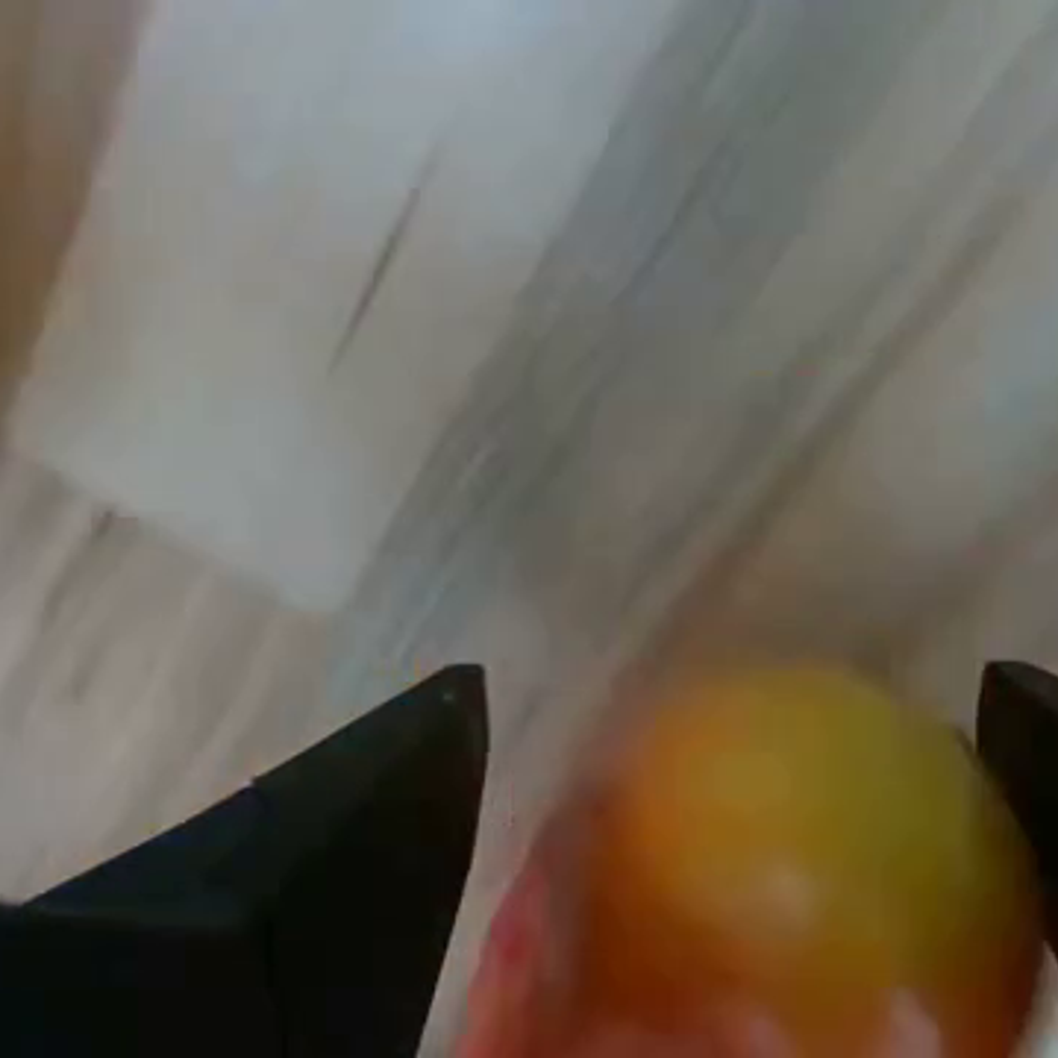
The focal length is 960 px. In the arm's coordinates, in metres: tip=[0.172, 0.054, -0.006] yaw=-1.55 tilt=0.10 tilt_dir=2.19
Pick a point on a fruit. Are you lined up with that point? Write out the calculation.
Fruit: pixel (803, 856)
Going straight down, the gripper lands at: (749, 703)
Offset right in the image: about 0.004 m
Offset up in the image: about 0.003 m
Image right, in the arm's axes = (cos(yaw), sin(yaw)) = (cos(-1.55), sin(-1.55)) = (0.021, -1.000)
Image up, in the arm's axes = (-sin(yaw), cos(yaw)) = (1.000, 0.021)
Move = offset right * image right + offset up * image up = 0.004 * (0.021, -1.000) + 0.003 * (1.000, 0.021) = (0.003, -0.004) m
Goal = tip + move = (0.172, 0.054) + (0.003, -0.004) = (0.175, 0.050) m
Distance to move = sqrt(0.003^2 + (-0.004)^2) = 0.005 m
Lined up (within 0.02 m)? 0.005 < 0.02, so yes
